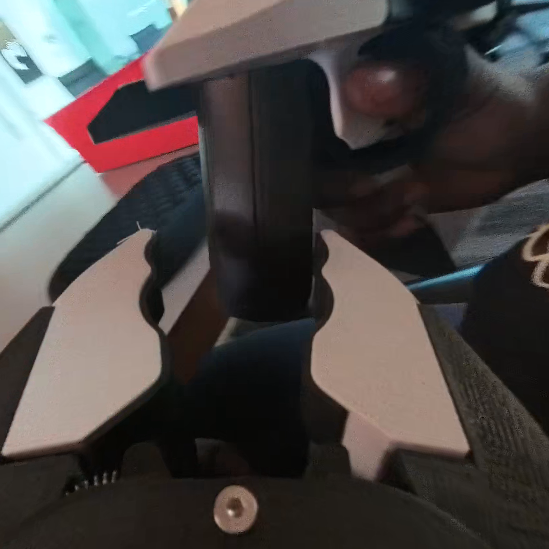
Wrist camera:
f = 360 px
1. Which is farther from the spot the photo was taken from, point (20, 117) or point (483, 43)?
point (20, 117)
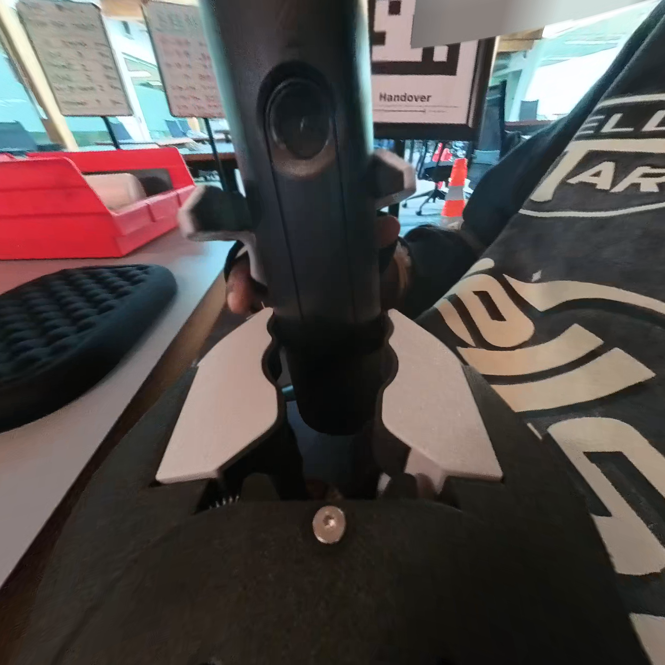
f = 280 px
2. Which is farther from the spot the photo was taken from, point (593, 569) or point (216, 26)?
point (216, 26)
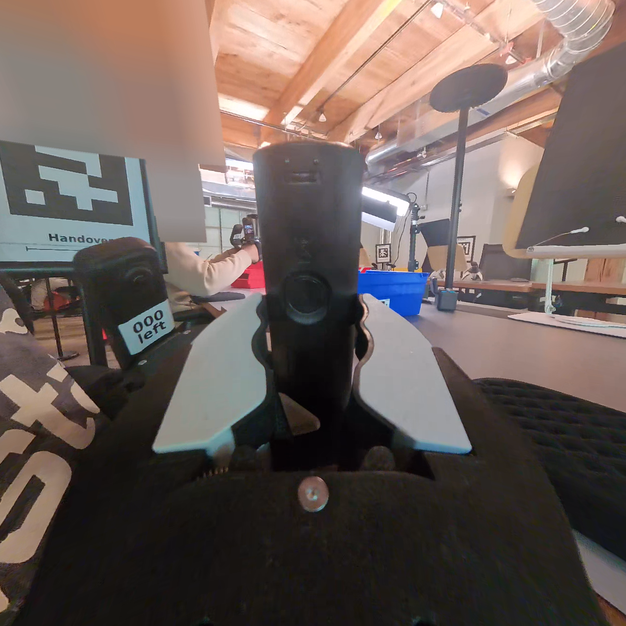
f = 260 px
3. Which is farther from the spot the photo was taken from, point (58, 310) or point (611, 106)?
point (58, 310)
